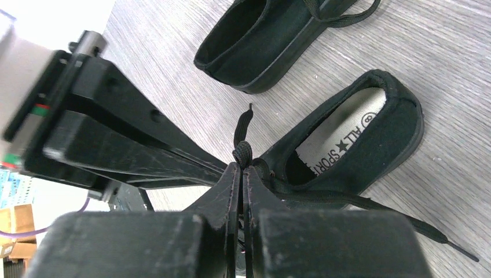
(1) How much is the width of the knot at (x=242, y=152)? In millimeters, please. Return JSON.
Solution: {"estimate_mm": 11}
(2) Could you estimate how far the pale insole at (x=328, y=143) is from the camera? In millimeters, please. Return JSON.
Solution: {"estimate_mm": 205}
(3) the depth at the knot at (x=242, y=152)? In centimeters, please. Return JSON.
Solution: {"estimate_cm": 13}
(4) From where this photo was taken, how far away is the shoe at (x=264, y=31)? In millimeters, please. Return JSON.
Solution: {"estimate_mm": 220}
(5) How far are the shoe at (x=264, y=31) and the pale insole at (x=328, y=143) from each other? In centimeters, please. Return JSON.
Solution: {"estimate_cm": 11}
